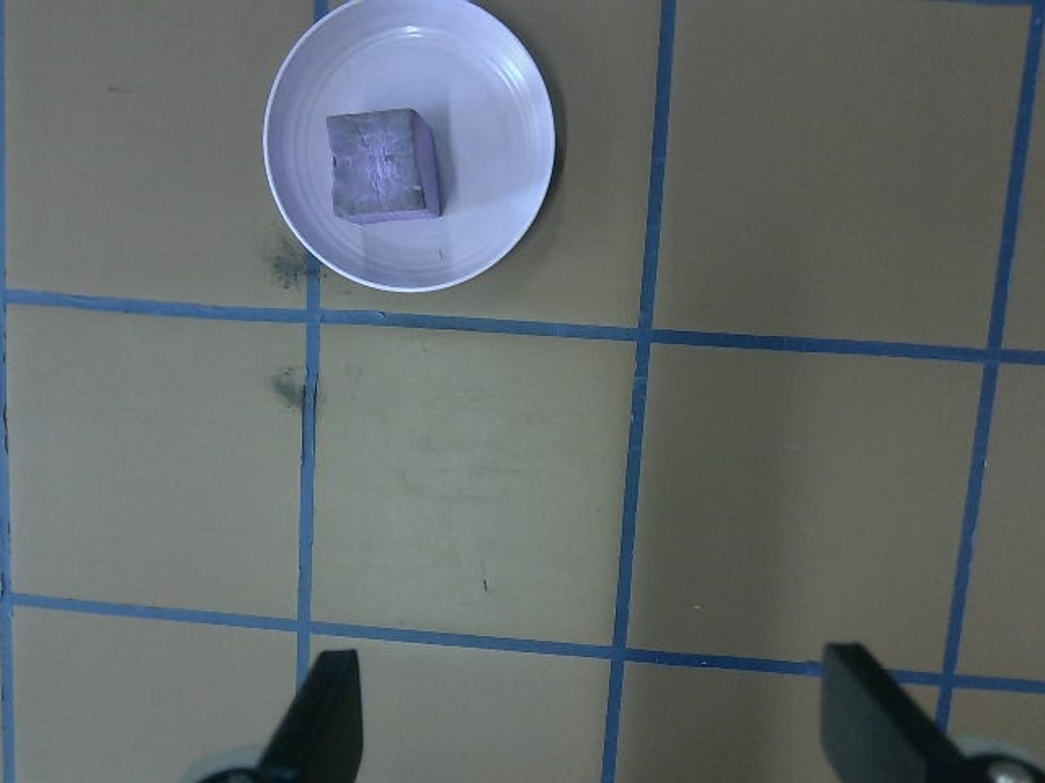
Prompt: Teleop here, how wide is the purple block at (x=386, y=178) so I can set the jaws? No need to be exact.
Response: That'd be about 7cm.

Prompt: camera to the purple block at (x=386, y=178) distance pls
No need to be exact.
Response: It's about 48cm away.

